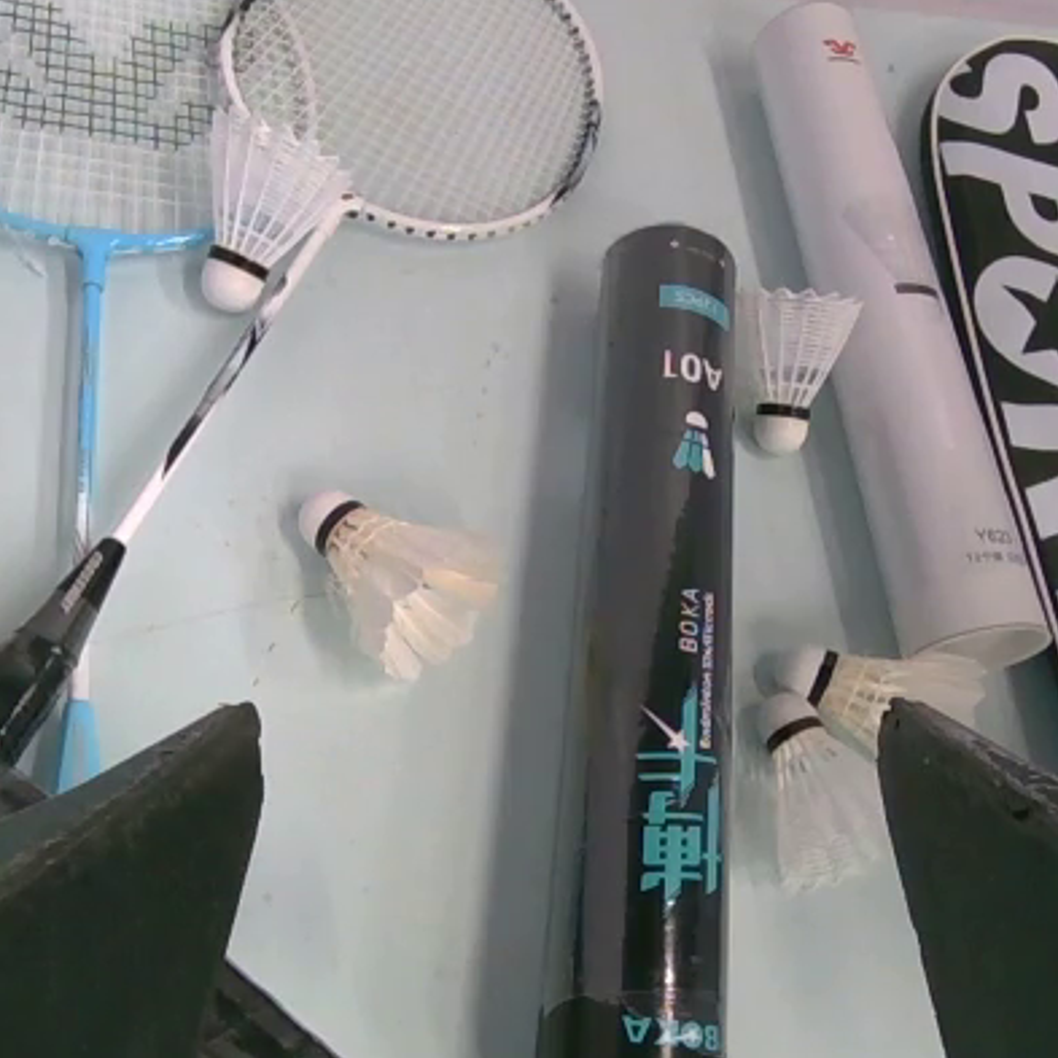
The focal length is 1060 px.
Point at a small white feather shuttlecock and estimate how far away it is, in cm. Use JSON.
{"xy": [827, 803], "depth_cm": 44.4}
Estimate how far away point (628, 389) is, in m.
0.45
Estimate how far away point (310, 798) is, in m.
0.40
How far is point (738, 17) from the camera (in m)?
0.68
